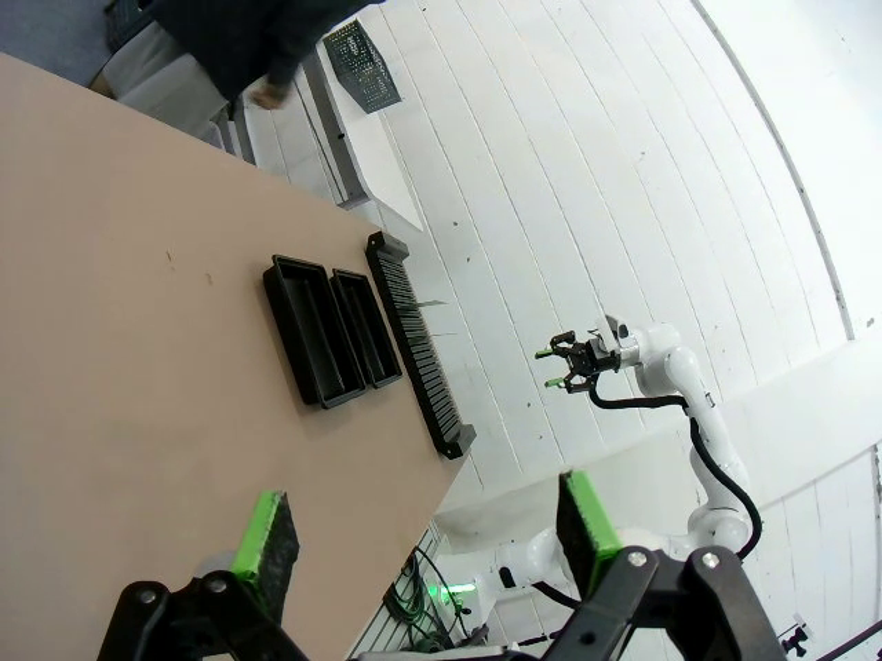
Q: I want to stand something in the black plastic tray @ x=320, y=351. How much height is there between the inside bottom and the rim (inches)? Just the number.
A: 1.0
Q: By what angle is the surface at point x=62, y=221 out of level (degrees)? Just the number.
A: 0
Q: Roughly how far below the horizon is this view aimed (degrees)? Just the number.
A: 12
